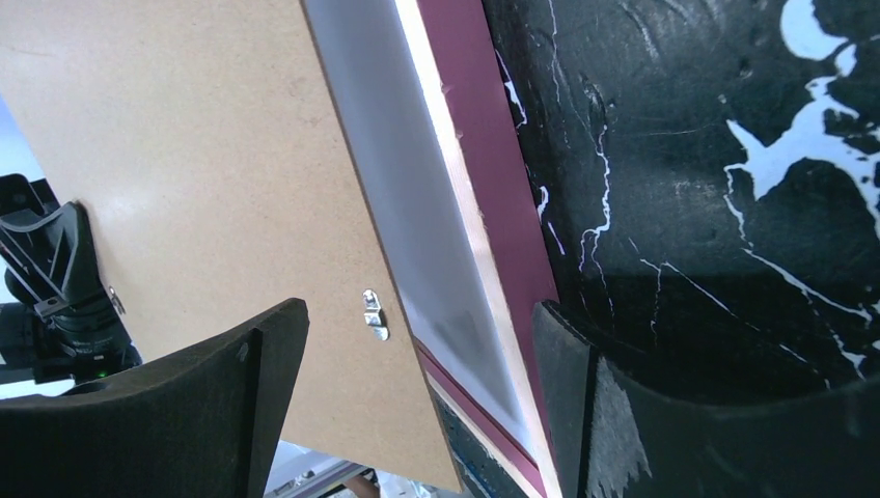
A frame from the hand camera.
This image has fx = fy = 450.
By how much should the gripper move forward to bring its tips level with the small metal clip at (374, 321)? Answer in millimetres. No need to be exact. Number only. 13
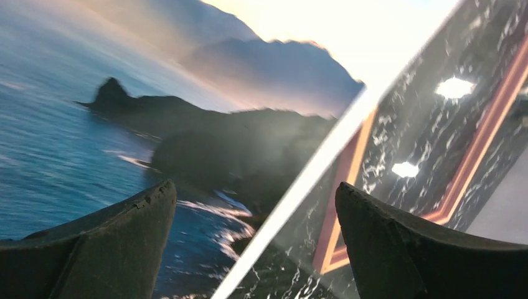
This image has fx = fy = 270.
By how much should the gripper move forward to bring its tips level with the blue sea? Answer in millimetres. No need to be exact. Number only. 34
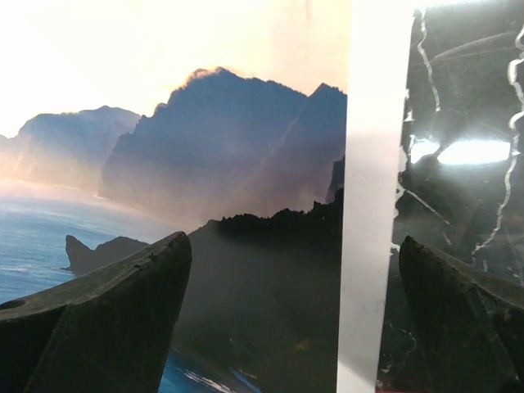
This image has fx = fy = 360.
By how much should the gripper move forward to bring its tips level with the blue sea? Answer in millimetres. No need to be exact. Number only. 45
